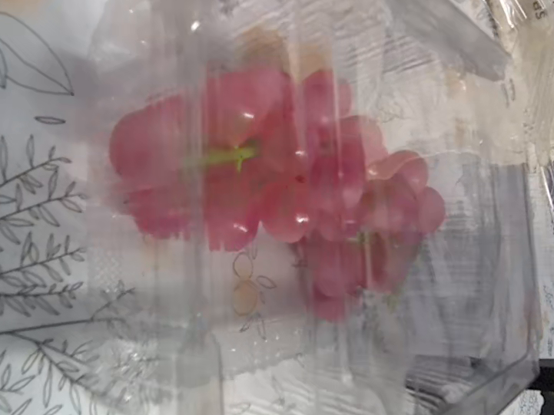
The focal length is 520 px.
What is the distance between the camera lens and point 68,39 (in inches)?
5.22

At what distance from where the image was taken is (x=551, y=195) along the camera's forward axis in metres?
0.572

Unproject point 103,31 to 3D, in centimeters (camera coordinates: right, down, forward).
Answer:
(-4.9, -4.6, 14.1)

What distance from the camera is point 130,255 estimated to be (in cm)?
14.5

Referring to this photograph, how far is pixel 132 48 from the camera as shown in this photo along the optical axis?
14.8cm

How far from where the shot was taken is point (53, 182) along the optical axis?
128mm

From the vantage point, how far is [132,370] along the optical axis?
0.144 m

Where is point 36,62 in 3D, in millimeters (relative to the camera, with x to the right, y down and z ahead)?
(-60, -34, 126)

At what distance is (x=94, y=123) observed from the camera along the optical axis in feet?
0.452

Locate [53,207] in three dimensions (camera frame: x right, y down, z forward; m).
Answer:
(-0.056, 0.000, 0.128)

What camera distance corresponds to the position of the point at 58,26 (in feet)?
0.428

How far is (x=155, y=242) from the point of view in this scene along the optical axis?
0.150 metres
